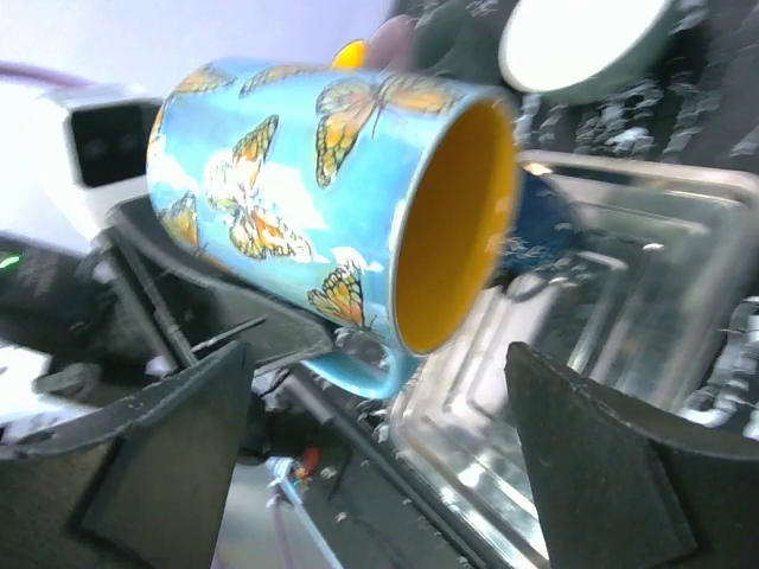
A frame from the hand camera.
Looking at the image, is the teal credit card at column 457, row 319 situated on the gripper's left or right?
Not visible
Where in the image can you see a mug?
column 297, row 178
